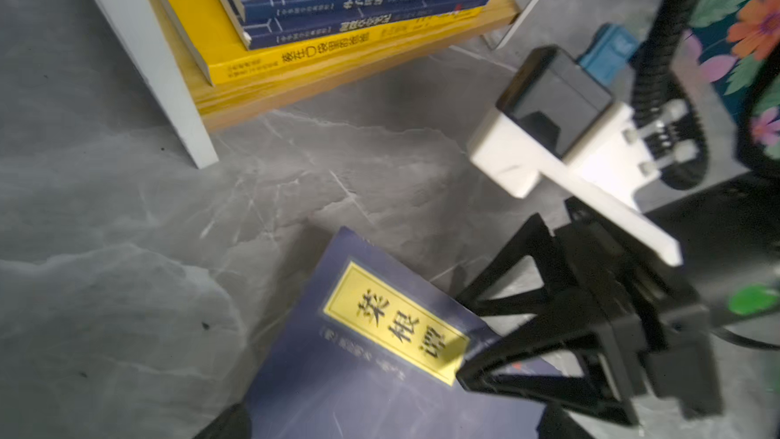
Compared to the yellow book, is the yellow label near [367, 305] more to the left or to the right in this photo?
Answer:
Right.
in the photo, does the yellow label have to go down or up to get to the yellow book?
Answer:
Up.
